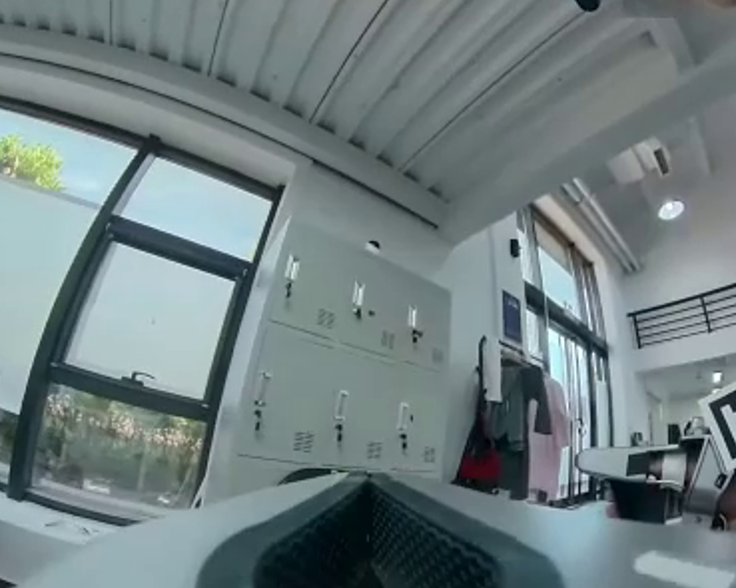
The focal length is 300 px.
Q: Figure out whether the spot at pixel (403, 335) or the spot at pixel (220, 343) is nearer the camera.
A: the spot at pixel (403, 335)
Q: Where in the image can you see any lockers?
A: (342, 383)
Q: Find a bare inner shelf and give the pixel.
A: not in this picture
